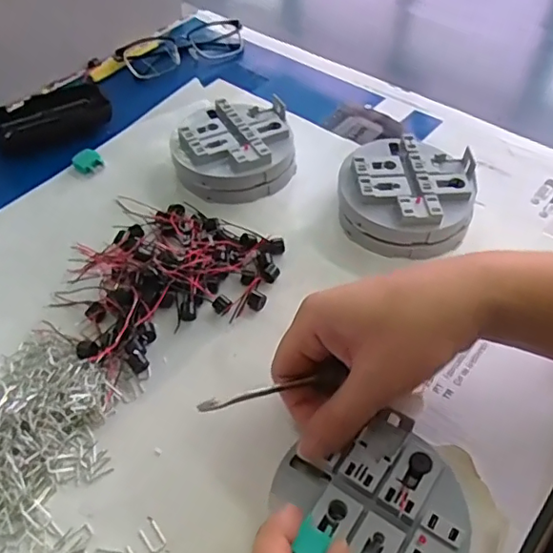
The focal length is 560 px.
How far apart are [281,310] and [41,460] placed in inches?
6.90

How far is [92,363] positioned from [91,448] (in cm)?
5.6

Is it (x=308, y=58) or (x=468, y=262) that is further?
(x=308, y=58)

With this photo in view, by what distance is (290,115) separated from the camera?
535 millimetres

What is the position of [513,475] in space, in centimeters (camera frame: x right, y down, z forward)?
(13.6, 11.4, 31.9)

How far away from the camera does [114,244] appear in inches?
16.96

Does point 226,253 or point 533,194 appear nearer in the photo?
point 226,253

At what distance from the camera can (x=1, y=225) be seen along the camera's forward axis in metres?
0.454

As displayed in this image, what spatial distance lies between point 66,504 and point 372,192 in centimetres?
28.5

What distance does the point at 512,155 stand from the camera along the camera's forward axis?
0.491 metres

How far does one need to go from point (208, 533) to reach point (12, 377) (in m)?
0.164

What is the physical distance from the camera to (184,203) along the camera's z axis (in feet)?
1.499

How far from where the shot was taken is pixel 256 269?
41.2cm

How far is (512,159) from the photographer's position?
0.488m

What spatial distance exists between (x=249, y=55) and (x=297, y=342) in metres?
0.428

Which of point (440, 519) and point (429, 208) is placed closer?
point (440, 519)

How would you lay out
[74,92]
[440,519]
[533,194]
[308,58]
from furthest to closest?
[308,58] > [74,92] > [533,194] > [440,519]

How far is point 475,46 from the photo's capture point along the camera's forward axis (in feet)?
3.628

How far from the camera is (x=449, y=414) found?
343 mm

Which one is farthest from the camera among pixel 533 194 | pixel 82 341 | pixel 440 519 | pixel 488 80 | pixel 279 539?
pixel 488 80

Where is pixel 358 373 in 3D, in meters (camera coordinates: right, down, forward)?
(0.043, 0.050, 0.289)

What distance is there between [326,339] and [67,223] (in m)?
0.264

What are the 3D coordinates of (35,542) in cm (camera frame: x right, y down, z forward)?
(-12.9, 14.2, 29.8)
